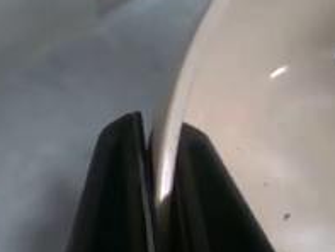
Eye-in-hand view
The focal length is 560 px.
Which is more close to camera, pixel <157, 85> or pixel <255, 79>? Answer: pixel <255, 79>
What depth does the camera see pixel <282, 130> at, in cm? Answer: 17.7
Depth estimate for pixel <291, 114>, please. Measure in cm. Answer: 17.8
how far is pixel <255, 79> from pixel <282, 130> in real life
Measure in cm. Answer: 2.0
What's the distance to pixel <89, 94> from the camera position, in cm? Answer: 71.0
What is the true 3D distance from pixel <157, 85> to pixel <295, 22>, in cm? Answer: 56.2
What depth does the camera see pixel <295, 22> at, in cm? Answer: 16.4
